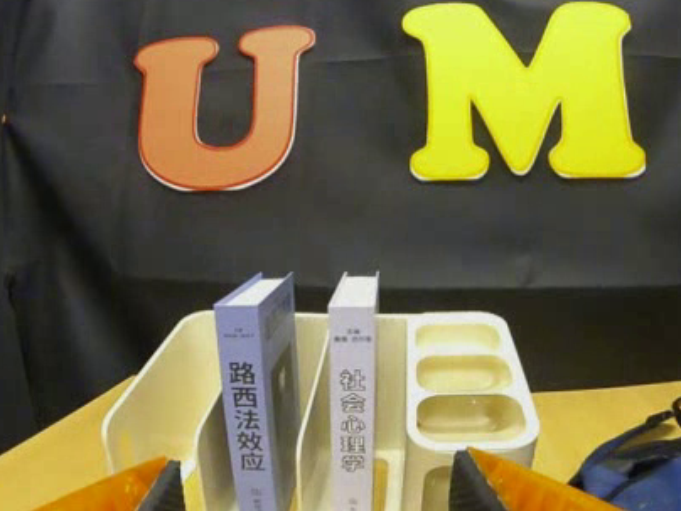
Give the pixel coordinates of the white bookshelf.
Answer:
(393, 400)

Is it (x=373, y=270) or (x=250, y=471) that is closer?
(x=250, y=471)

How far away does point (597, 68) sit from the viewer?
24.97 inches

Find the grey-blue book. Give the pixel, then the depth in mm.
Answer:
[257, 407], 369 mm

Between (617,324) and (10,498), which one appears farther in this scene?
(617,324)

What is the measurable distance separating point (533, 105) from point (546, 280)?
268 mm

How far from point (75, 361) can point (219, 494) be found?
0.56 m

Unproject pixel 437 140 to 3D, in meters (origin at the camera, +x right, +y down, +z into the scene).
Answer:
(0.132, -0.175, 0.698)

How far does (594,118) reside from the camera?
64.3 centimetres

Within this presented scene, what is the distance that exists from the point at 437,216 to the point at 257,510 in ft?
1.56

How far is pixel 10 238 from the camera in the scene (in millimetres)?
793

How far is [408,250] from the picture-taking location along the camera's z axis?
712mm

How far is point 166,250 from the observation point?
781mm

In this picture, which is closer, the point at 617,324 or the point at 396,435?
the point at 396,435

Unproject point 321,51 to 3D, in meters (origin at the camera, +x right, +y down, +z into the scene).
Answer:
(-0.027, -0.337, 0.726)

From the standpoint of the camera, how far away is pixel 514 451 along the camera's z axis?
12.68 inches

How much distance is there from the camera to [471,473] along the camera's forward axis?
0.448 feet

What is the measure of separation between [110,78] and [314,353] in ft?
2.02

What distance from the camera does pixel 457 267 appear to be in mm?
699
